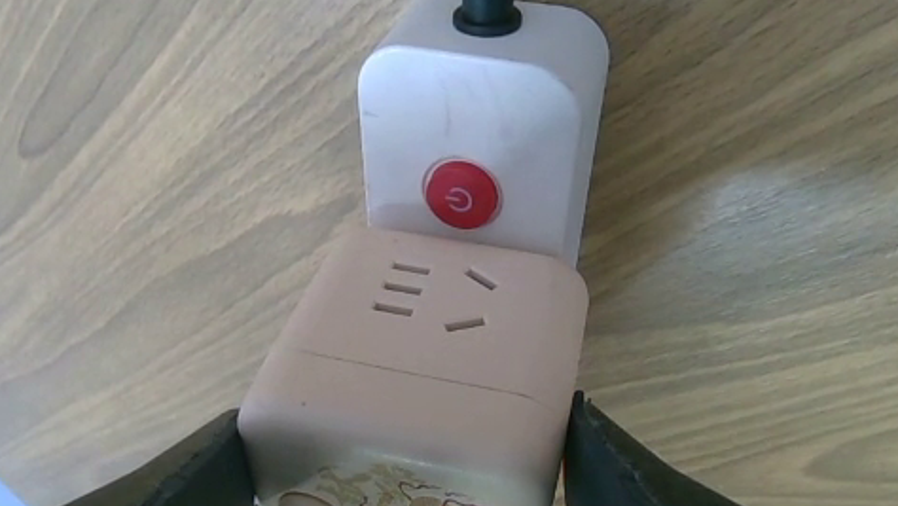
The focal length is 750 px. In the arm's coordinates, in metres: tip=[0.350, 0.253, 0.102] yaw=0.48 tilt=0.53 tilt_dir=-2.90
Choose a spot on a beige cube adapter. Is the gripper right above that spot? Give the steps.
Beige cube adapter: pixel (406, 408)
Where the gripper would land: (411, 425)
Error right in the picture ≈ 0.006 m
Error up in the picture ≈ 0.020 m
Picture right, in the arm's axes = (cos(yaw), sin(yaw)) = (cos(0.48), sin(0.48)) = (0.887, 0.462)
Picture up, in the arm's axes = (-sin(yaw), cos(yaw)) = (-0.462, 0.887)
Move = error right × picture right + error up × picture up = 0.006 × (0.887, 0.462) + 0.020 × (-0.462, 0.887) = (-0.004, 0.021) m
Goal = tip + move = (0.350, 0.253) + (-0.004, 0.021) = (0.346, 0.274) m
Distance to move = √((-0.004)² + 0.021²) = 0.021 m
Lined up (within 0.02 m)? 0.021 ≥ 0.02, so no
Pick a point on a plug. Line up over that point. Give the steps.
Plug: pixel (478, 124)
Where the gripper would land: (411, 425)
Error right in the picture ≈ -0.006 m, after correcting for the viewing angle (in raw pixels, the point is right of the landing spot)
Error up in the picture ≈ 0.046 m
Picture right, in the arm's axes = (cos(yaw), sin(yaw)) = (cos(0.48), sin(0.48)) = (0.887, 0.462)
Picture up, in the arm's axes = (-sin(yaw), cos(yaw)) = (-0.462, 0.887)
Move = error right × picture right + error up × picture up = -0.006 × (0.887, 0.462) + 0.046 × (-0.462, 0.887) = (-0.027, 0.038) m
Goal = tip + move = (0.350, 0.253) + (-0.027, 0.038) = (0.323, 0.291) m
Distance to move = √((-0.027)² + 0.038²) = 0.047 m
Lined up to begin with (within 0.02 m)? 0.047 ≥ 0.02, so no
